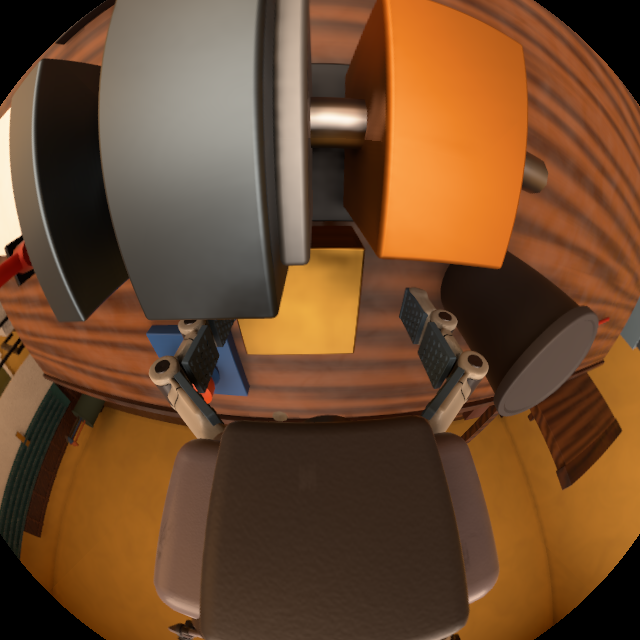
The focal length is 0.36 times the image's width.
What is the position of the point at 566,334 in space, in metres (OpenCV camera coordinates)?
(0.150, 0.009, 0.083)

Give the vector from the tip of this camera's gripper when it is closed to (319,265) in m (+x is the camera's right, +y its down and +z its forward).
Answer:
(0.001, -0.023, 0.000)

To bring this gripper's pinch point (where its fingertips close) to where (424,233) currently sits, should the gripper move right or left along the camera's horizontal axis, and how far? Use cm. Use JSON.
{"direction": "right", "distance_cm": 3.1}

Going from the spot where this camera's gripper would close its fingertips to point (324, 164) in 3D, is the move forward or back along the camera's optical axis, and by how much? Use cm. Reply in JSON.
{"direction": "back", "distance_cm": 2.1}

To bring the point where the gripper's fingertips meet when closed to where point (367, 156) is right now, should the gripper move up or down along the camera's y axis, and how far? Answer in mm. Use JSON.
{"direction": "up", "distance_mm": 44}

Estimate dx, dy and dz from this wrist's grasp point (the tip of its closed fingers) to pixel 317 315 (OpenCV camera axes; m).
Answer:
(0.000, 0.008, 0.023)

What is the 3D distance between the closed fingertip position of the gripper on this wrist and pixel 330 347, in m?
0.05

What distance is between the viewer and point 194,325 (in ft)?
0.34

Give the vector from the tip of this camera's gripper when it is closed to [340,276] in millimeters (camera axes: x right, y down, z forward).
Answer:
(14, -17, 4)

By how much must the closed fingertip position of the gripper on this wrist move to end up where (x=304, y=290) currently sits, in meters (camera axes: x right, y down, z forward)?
(-0.009, -0.008, 0.010)

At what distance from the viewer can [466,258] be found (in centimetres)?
6.3

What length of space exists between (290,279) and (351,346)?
0.07 meters

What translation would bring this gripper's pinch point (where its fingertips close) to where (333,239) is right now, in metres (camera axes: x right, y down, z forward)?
(0.010, -0.042, 0.005)

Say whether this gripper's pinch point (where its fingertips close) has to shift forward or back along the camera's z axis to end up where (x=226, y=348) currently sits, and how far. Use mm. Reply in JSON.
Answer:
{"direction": "forward", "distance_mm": 92}

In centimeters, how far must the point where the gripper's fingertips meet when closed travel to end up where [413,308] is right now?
5.7

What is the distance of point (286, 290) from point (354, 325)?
0.06 m

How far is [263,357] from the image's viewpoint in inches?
10.48

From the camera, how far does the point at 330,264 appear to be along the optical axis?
0.14 meters

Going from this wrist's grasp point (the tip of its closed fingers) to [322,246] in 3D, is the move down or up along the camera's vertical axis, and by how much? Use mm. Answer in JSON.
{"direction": "up", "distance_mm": 33}

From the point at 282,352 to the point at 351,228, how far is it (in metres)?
0.11
